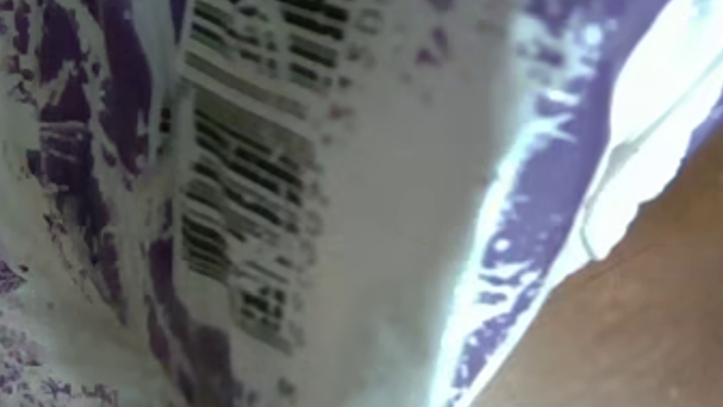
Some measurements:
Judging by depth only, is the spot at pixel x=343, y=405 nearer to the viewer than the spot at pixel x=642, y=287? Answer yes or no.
Yes
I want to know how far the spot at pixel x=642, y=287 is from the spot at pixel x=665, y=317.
26 millimeters
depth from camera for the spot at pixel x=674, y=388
331 millimeters
